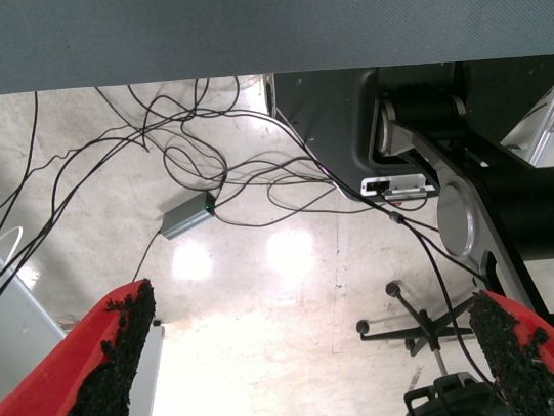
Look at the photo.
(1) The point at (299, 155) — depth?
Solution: Approx. 132.8 centimetres.
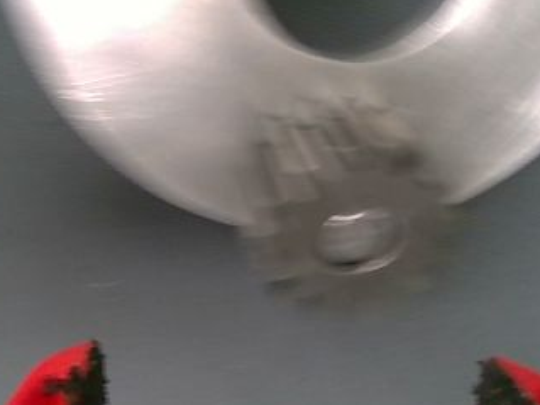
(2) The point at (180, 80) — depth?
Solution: Approx. 13.4 centimetres.
